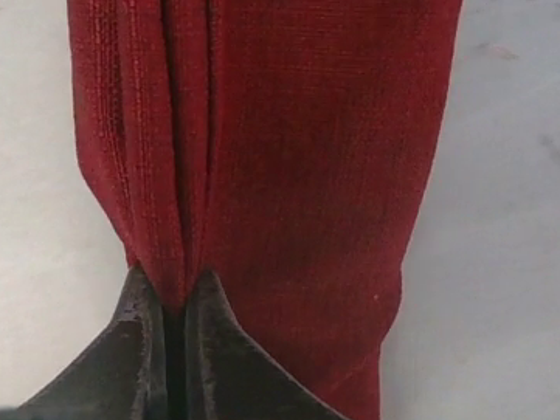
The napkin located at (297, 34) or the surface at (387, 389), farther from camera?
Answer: The surface at (387, 389).
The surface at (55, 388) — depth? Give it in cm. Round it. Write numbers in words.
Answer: Eight centimetres.
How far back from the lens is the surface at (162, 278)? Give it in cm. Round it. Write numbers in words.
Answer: Thirteen centimetres.
